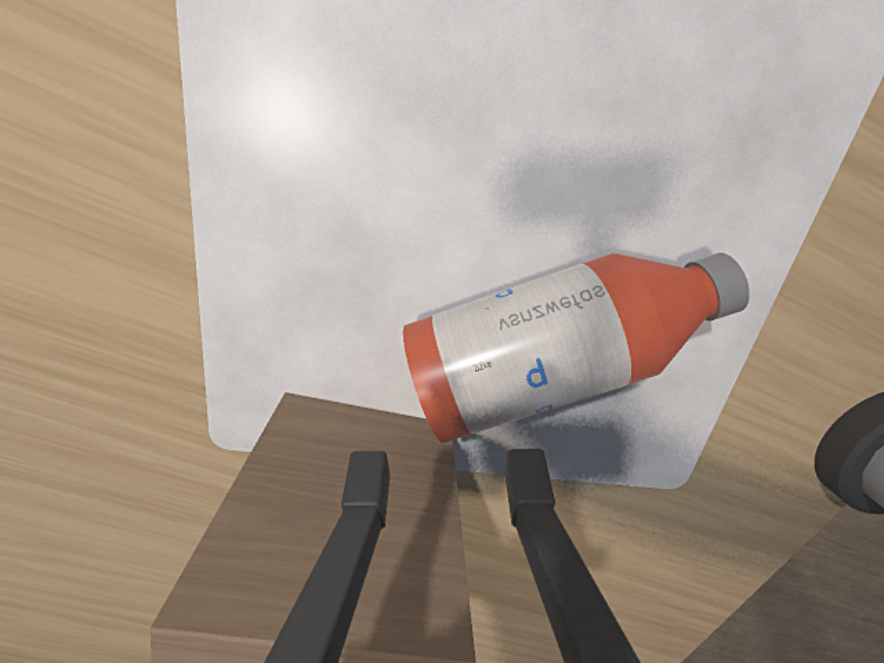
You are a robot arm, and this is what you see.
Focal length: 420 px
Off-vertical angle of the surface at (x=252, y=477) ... 0 deg
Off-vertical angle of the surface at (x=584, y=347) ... 75 deg
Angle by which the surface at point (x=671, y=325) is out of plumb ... 58 deg
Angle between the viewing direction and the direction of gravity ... 23 deg
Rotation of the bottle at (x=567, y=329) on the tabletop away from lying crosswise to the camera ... 19 deg
